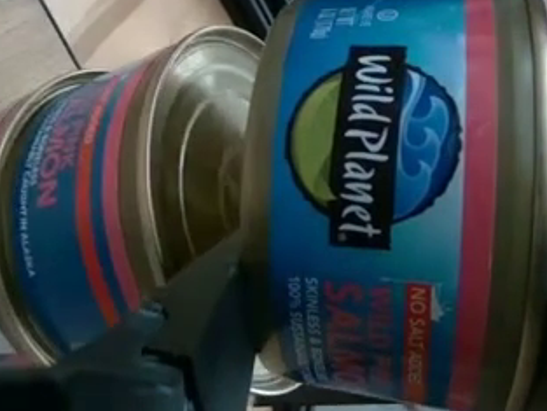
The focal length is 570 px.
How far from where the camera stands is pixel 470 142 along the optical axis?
0.077 m

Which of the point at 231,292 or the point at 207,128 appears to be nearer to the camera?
the point at 231,292

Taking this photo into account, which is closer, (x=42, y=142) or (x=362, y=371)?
(x=362, y=371)

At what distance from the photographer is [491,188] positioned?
7.6 centimetres

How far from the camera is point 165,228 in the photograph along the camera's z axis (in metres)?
0.111

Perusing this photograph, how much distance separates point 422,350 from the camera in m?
0.085

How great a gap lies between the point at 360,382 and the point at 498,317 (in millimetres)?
27

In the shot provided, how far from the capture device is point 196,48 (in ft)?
0.415

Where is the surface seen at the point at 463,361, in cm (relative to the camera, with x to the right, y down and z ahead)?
(2.8, 2.3, 8.4)

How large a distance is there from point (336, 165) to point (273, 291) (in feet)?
0.073

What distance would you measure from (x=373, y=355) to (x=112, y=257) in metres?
0.054

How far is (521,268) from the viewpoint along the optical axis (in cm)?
7.6

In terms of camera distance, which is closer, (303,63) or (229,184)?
(303,63)

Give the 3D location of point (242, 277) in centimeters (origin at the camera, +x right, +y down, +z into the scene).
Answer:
(-0.5, 1.1, 8.9)

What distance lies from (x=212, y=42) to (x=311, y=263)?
2.70 inches

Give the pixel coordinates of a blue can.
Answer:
(406,193)

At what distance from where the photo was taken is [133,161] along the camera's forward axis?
0.367 ft

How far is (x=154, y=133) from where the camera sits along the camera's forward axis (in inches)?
4.47
